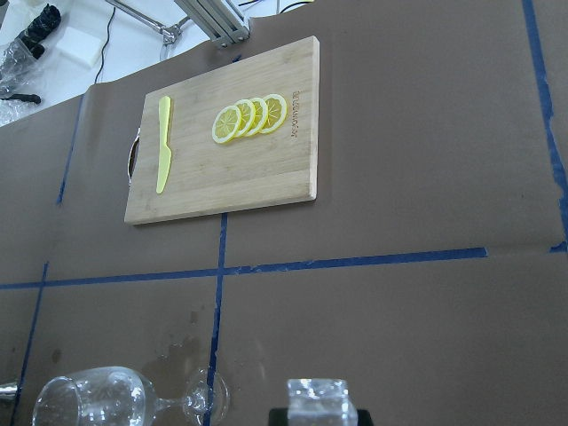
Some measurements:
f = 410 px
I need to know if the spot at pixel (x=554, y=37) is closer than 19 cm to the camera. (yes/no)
No

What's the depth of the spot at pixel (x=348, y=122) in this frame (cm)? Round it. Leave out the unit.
52

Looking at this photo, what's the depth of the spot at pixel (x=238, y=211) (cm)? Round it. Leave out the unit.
57

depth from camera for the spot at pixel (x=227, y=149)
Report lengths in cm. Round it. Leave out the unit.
59

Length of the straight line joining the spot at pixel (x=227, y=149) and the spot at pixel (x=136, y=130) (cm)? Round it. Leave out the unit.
24

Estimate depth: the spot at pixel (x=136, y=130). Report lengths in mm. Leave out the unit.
735

